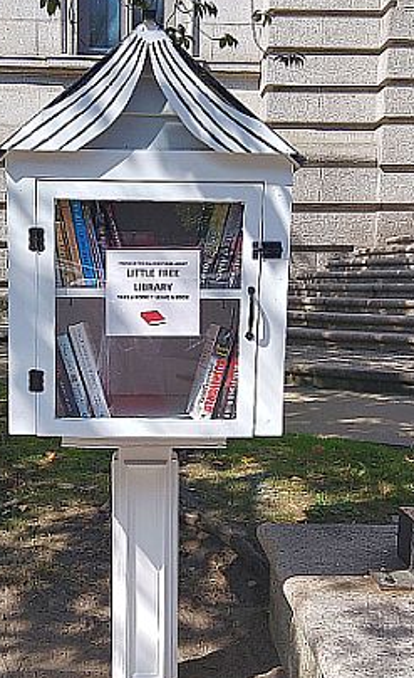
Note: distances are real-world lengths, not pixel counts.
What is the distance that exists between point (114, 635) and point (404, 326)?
6.81 meters

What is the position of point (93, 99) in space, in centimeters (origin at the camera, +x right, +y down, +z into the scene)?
(-33, -69, 263)

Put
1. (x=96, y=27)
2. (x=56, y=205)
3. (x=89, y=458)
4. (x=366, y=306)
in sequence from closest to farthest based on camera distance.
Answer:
(x=56, y=205) → (x=89, y=458) → (x=366, y=306) → (x=96, y=27)

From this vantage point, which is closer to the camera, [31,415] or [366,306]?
[31,415]

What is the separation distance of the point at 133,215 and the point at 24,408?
661 mm

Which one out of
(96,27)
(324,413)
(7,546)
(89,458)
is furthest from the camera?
(96,27)

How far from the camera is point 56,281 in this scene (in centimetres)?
267

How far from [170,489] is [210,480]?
218cm

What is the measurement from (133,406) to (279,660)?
130cm

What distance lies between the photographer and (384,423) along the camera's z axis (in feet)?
22.6

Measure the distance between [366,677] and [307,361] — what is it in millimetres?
6485

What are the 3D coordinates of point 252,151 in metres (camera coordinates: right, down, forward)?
(0.13, -0.53, 2.59)

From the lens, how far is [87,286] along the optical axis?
2700mm

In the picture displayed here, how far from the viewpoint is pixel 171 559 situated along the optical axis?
9.82 feet

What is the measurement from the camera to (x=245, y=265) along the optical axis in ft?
8.84

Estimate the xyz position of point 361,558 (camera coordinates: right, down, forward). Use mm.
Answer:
(553, 785, 3265)

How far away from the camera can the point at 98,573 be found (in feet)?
13.0

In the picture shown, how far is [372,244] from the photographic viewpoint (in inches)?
485

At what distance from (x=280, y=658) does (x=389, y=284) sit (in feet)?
24.2

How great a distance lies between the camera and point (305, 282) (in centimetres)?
1143

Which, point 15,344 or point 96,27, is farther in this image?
point 96,27

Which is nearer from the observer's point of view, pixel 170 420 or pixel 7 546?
pixel 170 420

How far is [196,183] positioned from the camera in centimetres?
263
